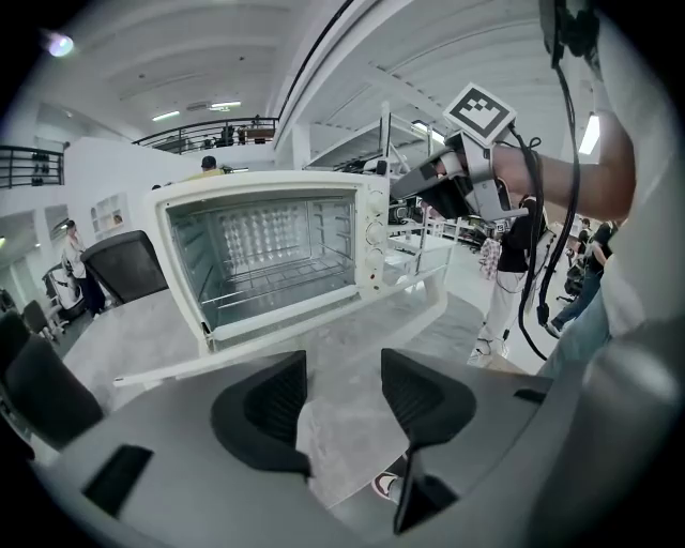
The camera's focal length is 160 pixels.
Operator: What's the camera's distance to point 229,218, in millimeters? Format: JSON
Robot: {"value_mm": 384}
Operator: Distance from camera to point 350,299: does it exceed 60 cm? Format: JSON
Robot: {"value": false}
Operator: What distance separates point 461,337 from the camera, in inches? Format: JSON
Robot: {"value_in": 10.1}
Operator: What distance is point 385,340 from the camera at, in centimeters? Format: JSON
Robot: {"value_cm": 27.0}
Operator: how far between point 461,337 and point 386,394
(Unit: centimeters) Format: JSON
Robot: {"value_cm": 27.0}
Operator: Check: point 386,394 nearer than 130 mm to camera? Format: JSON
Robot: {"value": true}
